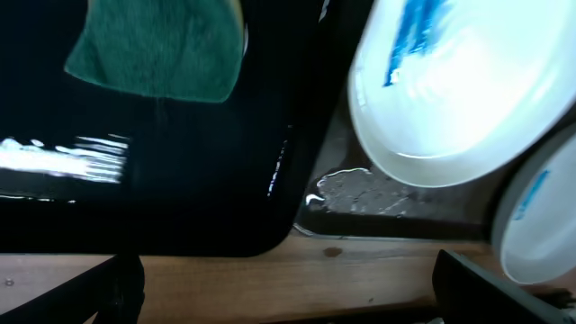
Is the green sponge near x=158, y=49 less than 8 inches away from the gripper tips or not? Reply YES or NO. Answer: YES.
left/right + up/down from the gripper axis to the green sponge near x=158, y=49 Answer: Left 2.0 inches, up 2.4 inches.
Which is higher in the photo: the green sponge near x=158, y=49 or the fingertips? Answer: The green sponge near x=158, y=49.
